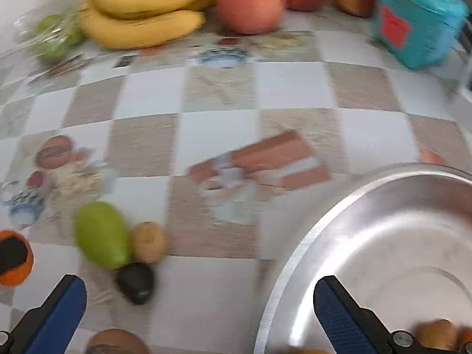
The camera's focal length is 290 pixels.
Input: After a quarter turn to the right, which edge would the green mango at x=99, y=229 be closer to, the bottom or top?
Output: top
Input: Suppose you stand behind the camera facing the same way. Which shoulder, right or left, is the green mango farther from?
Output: right
